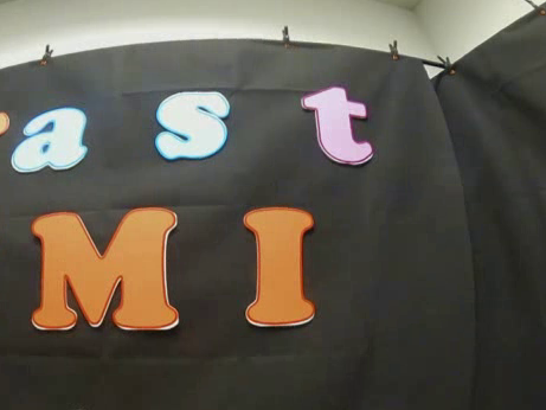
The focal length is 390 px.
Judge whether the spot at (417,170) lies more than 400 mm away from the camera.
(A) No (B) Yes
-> B
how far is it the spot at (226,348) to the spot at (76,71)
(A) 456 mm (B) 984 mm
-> B
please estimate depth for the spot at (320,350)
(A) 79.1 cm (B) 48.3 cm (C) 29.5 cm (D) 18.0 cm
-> A
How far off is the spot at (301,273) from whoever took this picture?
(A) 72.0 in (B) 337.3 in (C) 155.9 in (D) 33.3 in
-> D
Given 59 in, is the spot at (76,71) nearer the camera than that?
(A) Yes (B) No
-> A
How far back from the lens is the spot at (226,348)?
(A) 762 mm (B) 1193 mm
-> A
